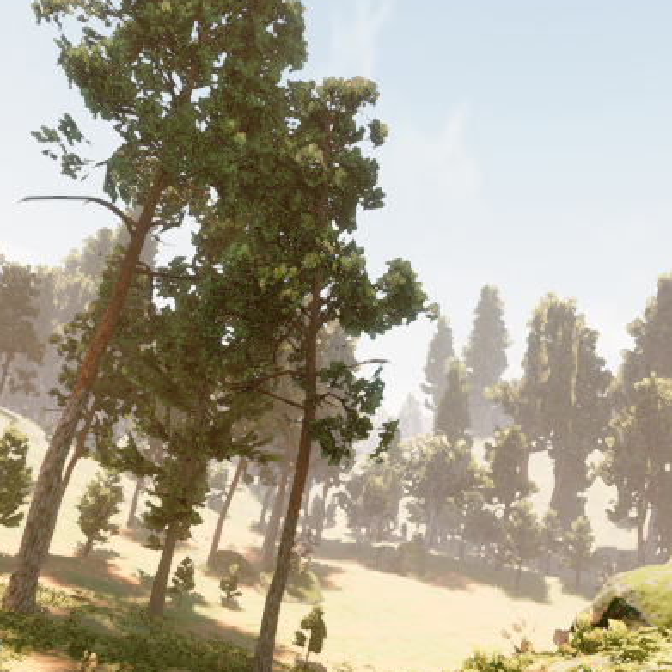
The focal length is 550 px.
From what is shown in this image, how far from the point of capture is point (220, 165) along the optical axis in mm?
25657

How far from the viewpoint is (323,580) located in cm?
6432

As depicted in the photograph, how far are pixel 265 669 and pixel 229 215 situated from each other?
23.0m

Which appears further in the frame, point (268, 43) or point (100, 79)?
point (268, 43)

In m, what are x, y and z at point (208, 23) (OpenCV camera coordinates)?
(-6.07, -14.19, 27.77)

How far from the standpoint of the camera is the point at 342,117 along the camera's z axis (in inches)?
1214

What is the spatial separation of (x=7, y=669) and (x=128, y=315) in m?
29.2

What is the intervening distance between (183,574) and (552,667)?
36.8 m

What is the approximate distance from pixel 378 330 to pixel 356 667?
21.3 m

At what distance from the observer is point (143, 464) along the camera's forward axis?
34260 mm

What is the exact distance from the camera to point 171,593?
40.4 m

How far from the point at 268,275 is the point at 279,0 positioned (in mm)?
16768

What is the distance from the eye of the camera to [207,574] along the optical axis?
2139 inches

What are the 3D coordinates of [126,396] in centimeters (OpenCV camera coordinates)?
(-1559, 461, 3947)

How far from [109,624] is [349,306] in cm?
1961

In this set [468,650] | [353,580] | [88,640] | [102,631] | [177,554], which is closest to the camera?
[88,640]

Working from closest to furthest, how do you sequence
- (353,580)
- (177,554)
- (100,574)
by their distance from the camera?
(100,574)
(177,554)
(353,580)

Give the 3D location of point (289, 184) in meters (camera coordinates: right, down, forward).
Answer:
(-2.40, -7.12, 28.27)

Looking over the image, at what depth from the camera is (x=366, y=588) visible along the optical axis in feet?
212

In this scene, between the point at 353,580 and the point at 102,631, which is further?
the point at 353,580

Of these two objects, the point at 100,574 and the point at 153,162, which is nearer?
the point at 153,162

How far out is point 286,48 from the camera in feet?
109

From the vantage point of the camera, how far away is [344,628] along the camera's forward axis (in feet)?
141
